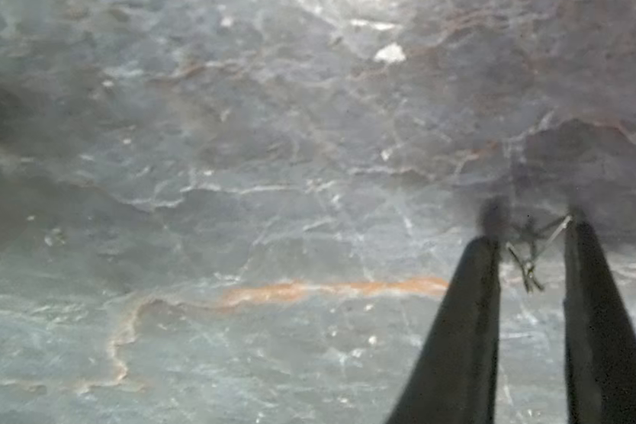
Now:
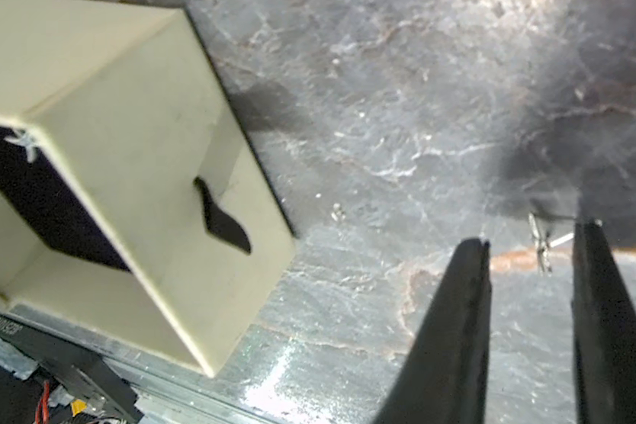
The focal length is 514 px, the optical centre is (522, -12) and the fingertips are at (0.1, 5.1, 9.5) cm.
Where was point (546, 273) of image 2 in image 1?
[307, 304]
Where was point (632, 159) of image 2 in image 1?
[418, 212]
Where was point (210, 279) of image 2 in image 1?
out of view
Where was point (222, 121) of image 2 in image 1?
out of view
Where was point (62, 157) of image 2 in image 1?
out of view
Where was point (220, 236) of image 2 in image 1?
out of view
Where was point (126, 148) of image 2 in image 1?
out of view
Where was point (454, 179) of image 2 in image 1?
[227, 215]
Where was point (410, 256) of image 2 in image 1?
[146, 286]
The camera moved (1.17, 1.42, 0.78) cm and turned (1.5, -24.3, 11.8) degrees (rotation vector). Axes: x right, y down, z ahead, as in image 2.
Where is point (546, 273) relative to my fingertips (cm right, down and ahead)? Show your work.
In image 1: (307, 304)
Lens distortion: small, but non-square pixels can throw off triangulation
Estimated depth: about 10.9 cm
Right of the camera: about 0.5 cm
Down from the camera: about 5.6 cm
Offset = (right, down, depth) - fingertips = (0.5, 5.6, 10.9) - (0.1, 5.1, 9.5) = (0.4, 0.5, 1.4) cm
Between the fingers? maybe
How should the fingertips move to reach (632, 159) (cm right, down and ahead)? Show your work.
In image 1: (418, 212)
Lens distortion: small
Without the rotation = (418, 212) rotated by (-1.5, 24.3, -11.8) degrees = (690, 228)
Parallax in y = 228 - 159 = 69 px
Pixels from centre = 228 - (-12) = 240 px
Depth = (focal length * move down - pixels from centre * move ahead) / parallax = (514 * 1.42 - 240 * 0.78) / 69 = (729.88 - 187.2) / 69 = 542.68 / 69 = 7.9 cm
Right of the camera: about 1.7 cm
Down from the camera: about 2.4 cm
Offset = (right, down, depth) - fingertips = (1.7, 2.4, 7.9) - (0.1, 5.1, 9.5) = (1.6, -2.7, -1.6) cm
Between the fingers? no
